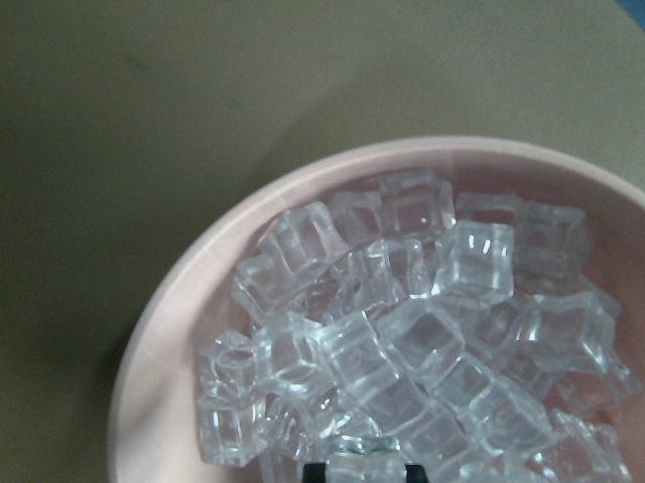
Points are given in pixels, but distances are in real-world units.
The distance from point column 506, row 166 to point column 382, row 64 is 10.2 centimetres.
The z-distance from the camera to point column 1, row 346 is 23.8 centimetres.
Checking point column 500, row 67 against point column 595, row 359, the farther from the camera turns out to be point column 500, row 67.
